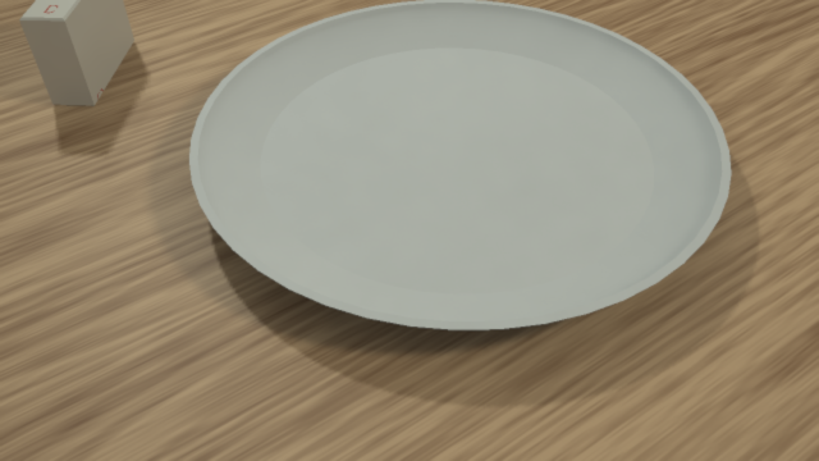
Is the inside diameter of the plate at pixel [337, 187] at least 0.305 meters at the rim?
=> no
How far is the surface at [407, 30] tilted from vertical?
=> 64°
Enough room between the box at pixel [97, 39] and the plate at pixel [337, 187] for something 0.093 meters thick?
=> no
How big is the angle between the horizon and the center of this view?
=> 44°
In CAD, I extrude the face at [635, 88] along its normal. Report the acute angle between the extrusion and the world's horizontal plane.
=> 65°
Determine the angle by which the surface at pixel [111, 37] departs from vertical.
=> 0°
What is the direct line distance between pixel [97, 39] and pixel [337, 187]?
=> 0.125 meters
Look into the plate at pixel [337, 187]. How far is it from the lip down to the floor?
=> 0.011 meters
